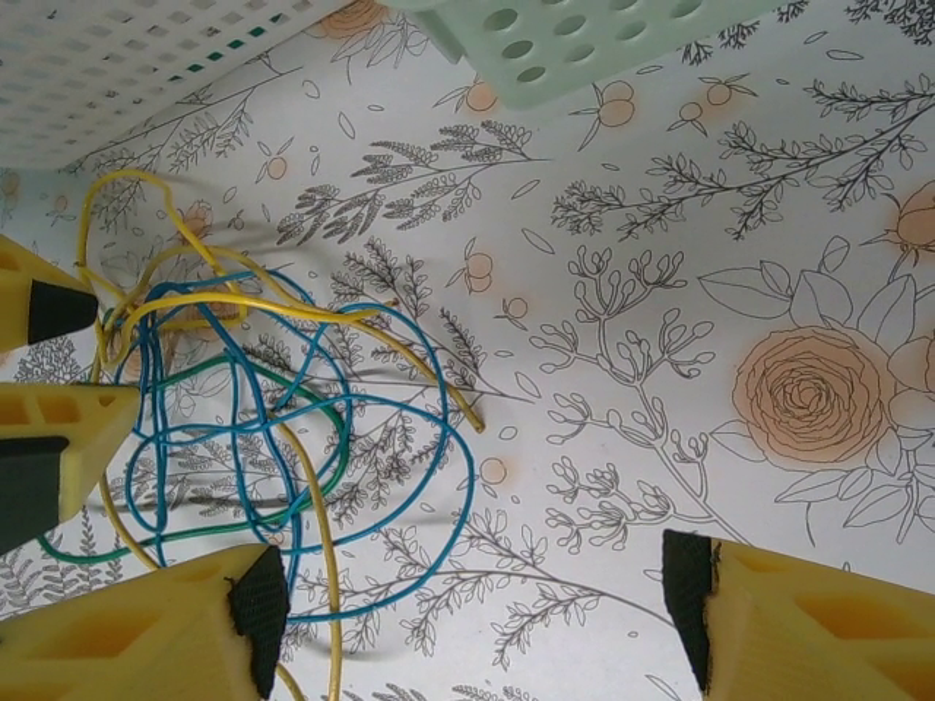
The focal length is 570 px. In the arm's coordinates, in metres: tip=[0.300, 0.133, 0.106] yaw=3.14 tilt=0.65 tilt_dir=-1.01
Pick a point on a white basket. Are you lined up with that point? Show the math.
White basket: at (89, 66)
Going straight down, the gripper lands at: (588, 489)
Offset right in the picture ≈ -0.155 m
Offset up in the picture ≈ 0.147 m
Picture right, in the arm's axes = (cos(yaw), sin(yaw)) = (cos(3.14), sin(3.14)) = (-1.000, 0.002)
Picture up, in the arm's axes = (-sin(yaw), cos(yaw)) = (-0.002, -1.000)
Move = offset right × picture right + offset up × picture up = -0.155 × (-1.000, 0.002) + 0.147 × (-0.002, -1.000) = (0.155, -0.147) m
Goal = tip + move = (0.300, 0.133) + (0.155, -0.147) = (0.455, -0.014) m
Length of the move = √(0.155² + (-0.147)²) = 0.214 m
Lined up (within 0.02 m)? 0.214 ≥ 0.02, so no
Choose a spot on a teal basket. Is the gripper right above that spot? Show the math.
Teal basket: at (536, 50)
Going straight down, the gripper lands at: (588, 489)
Offset right in the picture ≈ -0.002 m
Offset up in the picture ≈ 0.123 m
Picture right, in the arm's axes = (cos(yaw), sin(yaw)) = (cos(3.14), sin(3.14)) = (-1.000, 0.002)
Picture up, in the arm's axes = (-sin(yaw), cos(yaw)) = (-0.002, -1.000)
Move = offset right × picture right + offset up × picture up = -0.002 × (-1.000, 0.002) + 0.123 × (-0.002, -1.000) = (0.002, -0.123) m
Goal = tip + move = (0.300, 0.133) + (0.002, -0.123) = (0.302, 0.010) m
Length of the move = √(0.002² + (-0.123)²) = 0.123 m
Lined up (within 0.02 m)? 0.123 ≥ 0.02, so no
